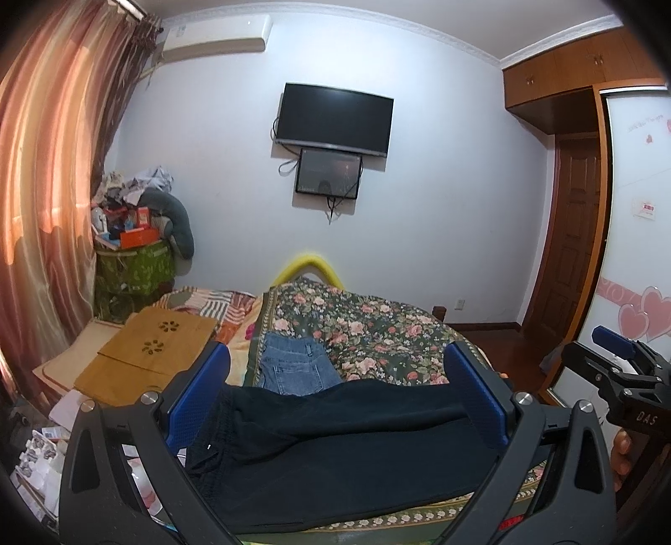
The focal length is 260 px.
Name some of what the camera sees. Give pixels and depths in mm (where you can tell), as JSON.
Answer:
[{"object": "wooden lap desk", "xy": [155, 348], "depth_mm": 620}, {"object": "cluttered green box", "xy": [134, 264], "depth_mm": 1167}, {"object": "wardrobe door", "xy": [629, 252]}, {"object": "floral bed cover", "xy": [378, 331], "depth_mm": 869}]

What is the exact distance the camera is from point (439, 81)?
4.774ft

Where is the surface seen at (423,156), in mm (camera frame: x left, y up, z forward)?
(-623, 824, 1633)

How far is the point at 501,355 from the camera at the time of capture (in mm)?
1722

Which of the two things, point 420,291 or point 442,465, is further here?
point 420,291

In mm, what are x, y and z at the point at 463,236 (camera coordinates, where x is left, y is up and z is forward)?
(-1006, 281, 1851)

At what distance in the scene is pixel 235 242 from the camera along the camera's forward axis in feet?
5.487

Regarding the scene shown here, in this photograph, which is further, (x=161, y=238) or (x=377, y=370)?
(x=161, y=238)

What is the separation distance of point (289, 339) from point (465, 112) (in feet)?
6.613

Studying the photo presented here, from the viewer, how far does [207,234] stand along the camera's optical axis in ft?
5.342

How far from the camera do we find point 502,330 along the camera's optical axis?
212.5 cm

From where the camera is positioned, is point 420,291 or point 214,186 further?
point 420,291

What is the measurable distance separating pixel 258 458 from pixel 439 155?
6.441 feet

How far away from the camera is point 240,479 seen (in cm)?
28.1

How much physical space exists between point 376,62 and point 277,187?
118.5cm

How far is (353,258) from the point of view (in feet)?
5.911

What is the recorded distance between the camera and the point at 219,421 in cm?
37.7

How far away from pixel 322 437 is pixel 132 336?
0.696m
